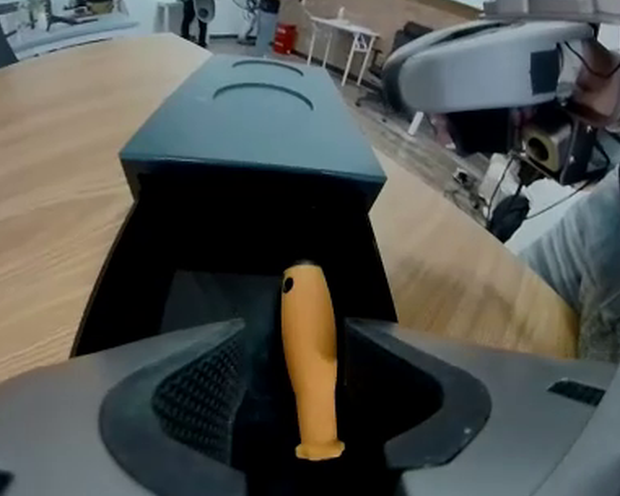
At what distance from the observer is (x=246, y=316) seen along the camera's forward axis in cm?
14.9

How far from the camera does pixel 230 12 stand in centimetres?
338.3

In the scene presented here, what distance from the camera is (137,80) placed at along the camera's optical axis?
30.2 centimetres

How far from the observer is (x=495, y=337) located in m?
0.176

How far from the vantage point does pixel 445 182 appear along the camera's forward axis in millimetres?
1929

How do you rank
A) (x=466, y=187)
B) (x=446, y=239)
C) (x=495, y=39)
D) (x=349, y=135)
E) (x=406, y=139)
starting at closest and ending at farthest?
(x=495, y=39), (x=349, y=135), (x=446, y=239), (x=466, y=187), (x=406, y=139)

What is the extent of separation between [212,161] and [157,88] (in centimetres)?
33.3

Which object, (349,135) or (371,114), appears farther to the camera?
(371,114)

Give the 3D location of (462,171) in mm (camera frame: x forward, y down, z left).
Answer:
(2012, -664, -1433)

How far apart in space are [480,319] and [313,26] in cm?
464.9

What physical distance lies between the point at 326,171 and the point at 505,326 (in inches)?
8.06

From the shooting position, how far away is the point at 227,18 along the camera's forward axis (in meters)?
3.452

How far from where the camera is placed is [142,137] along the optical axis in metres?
0.114

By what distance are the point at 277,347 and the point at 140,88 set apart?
42.1 centimetres

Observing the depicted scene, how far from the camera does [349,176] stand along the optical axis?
131mm

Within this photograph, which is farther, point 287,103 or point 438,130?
point 287,103

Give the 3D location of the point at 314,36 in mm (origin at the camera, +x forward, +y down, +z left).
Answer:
(3075, -3399, -128)
